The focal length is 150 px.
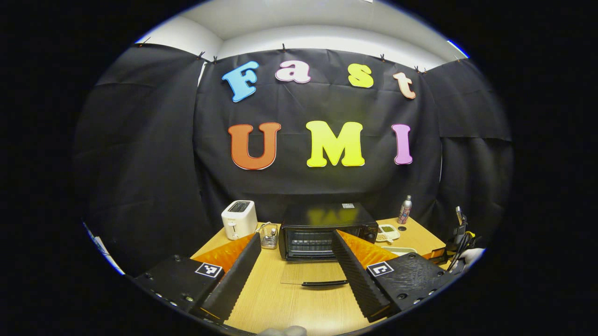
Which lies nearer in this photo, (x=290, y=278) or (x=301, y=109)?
(x=290, y=278)

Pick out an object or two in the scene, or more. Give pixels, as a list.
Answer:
- desk (299, 303)

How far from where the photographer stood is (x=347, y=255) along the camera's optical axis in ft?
0.316

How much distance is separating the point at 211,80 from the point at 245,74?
23.2 cm

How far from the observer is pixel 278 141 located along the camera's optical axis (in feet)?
2.595

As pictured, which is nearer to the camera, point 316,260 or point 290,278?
point 290,278

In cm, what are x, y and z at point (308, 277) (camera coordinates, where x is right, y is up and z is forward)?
(3.4, -39.2, 36.5)

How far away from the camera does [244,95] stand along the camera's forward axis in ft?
2.443

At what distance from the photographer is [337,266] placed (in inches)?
16.13

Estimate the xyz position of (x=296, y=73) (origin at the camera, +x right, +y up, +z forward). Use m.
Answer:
(-0.008, 0.683, 0.728)

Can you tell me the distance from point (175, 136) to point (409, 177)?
1.394 meters

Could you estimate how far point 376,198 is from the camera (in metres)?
0.793

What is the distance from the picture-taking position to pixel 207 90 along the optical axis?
2.207 feet

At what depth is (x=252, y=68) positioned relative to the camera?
0.712 meters

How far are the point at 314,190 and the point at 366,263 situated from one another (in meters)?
0.722

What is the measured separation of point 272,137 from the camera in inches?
31.10

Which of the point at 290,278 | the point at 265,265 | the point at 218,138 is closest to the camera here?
the point at 290,278

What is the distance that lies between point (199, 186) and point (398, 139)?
125.2 centimetres
